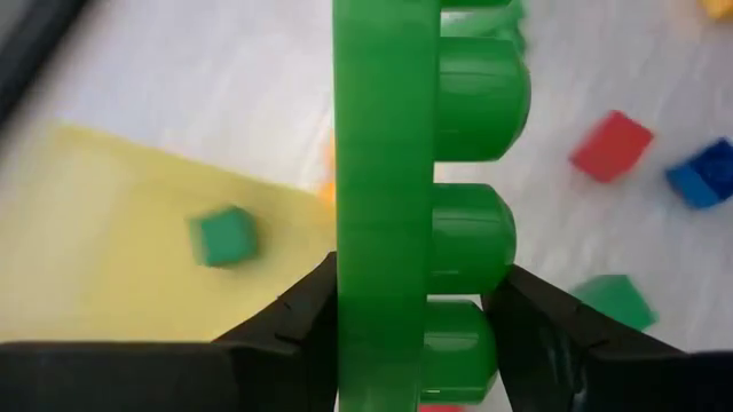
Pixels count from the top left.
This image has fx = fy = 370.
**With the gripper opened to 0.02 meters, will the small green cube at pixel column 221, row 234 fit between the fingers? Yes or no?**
no

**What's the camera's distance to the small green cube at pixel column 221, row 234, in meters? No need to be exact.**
0.23 meters

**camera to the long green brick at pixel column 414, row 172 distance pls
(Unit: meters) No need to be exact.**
0.07 meters

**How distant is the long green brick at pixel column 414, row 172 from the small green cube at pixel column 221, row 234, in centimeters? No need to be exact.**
19 centimeters

